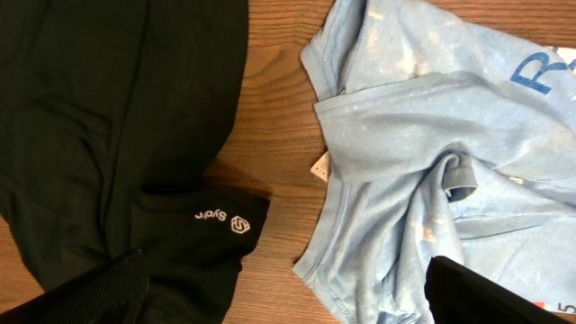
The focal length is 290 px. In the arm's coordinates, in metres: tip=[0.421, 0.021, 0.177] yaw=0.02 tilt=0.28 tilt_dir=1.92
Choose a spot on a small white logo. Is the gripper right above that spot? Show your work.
Small white logo: at (240, 225)
Spot straight below the gripper: (306, 162)
Gap right in the picture ≈ -0.061 m
Gap up in the picture ≈ -0.061 m
Picture right, in the arm's axes = (cos(yaw), sin(yaw)) = (cos(0.02), sin(0.02)) = (1.000, 0.020)
Picture up, in the arm's axes = (-sin(yaw), cos(yaw)) = (-0.020, 1.000)
Move = gap right × picture right + gap up × picture up = -0.061 × (1.000, 0.020) + (-0.061) × (-0.020, 1.000) = (-0.060, -0.062) m
Goal = tip + move = (0.421, 0.021) + (-0.060, -0.062) = (0.361, -0.041) m
Distance to move = √((-0.060)² + (-0.062)²) = 0.086 m
Lined up (within 0.02 m)? 0.086 ≥ 0.02, so no
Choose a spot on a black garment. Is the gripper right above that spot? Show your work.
Black garment: at (122, 68)
Spot straight below the gripper: (306, 162)
Gap right in the picture ≈ -0.166 m
Gap up in the picture ≈ 0.082 m
Picture right, in the arm's axes = (cos(yaw), sin(yaw)) = (cos(0.02), sin(0.02)) = (1.000, 0.020)
Picture up, in the arm's axes = (-sin(yaw), cos(yaw)) = (-0.020, 1.000)
Move = gap right × picture right + gap up × picture up = -0.166 × (1.000, 0.020) + 0.082 × (-0.020, 1.000) = (-0.168, 0.079) m
Goal = tip + move = (0.421, 0.021) + (-0.168, 0.079) = (0.253, 0.100) m
Distance to move = √((-0.168)² + 0.079²) = 0.186 m
Lined up (within 0.02 m)? 0.186 ≥ 0.02, so no
